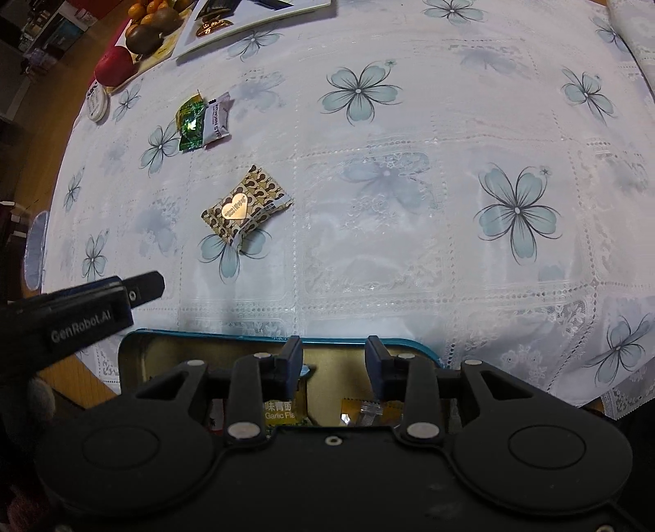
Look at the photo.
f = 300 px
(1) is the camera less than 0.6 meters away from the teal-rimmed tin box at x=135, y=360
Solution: Yes.
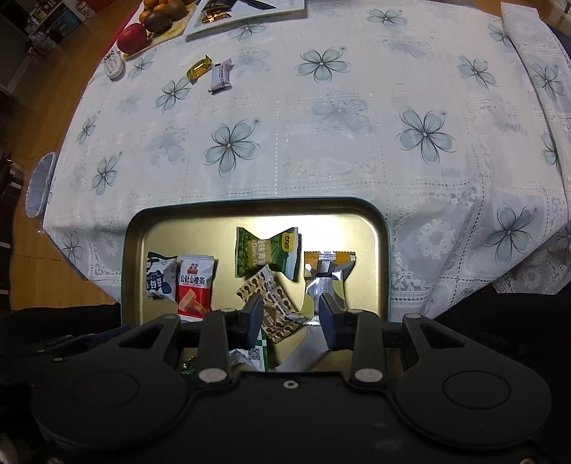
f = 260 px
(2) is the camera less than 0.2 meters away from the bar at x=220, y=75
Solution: No.
